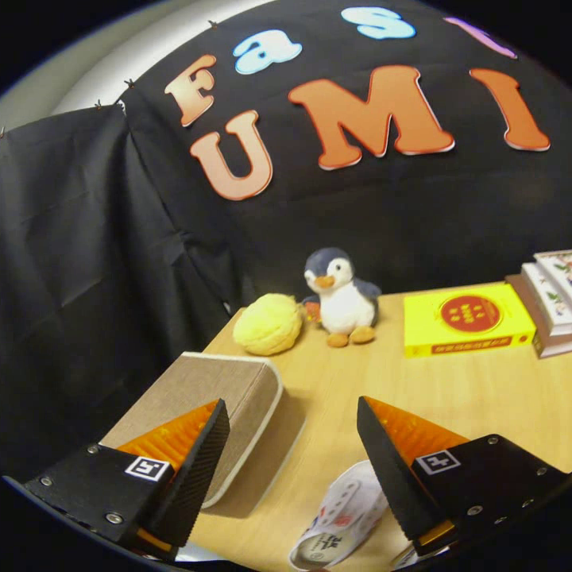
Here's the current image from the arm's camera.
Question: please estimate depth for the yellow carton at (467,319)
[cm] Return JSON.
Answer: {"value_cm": 41.9}

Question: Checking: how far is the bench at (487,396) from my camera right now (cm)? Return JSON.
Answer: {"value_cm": 29.1}

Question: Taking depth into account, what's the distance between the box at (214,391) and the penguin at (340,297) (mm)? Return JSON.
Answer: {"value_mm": 328}

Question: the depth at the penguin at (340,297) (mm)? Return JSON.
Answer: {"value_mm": 525}

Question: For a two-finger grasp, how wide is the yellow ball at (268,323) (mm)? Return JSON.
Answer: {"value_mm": 174}

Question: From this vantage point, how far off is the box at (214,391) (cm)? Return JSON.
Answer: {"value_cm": 30.3}

